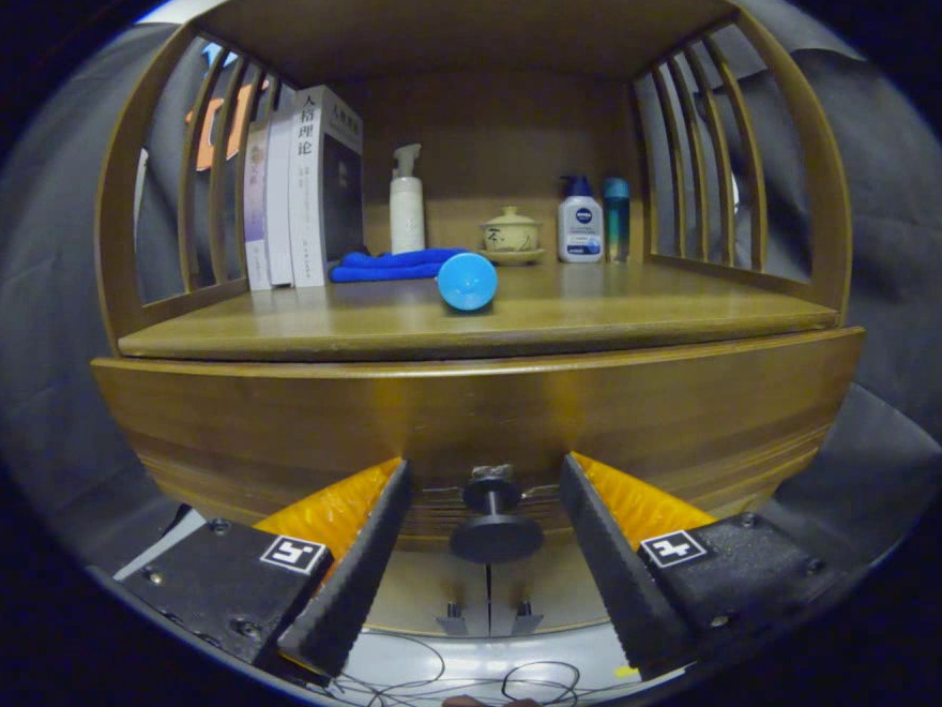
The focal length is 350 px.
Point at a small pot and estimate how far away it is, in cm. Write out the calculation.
Pixel: (510, 231)
Endpoints: (483, 229), (540, 227)
Apparent size = √((540 − 483)² + (229 − 227)²) = 57 px
True size ≈ 6.9 cm
Depth = focal length × true size / apparent size = 350 × 6.9 / 57 = 42.4 cm
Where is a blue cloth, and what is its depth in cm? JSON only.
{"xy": [419, 264], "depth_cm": 34.4}
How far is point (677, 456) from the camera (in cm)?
14.5
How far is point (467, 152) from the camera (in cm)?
43.6
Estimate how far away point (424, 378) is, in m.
0.127
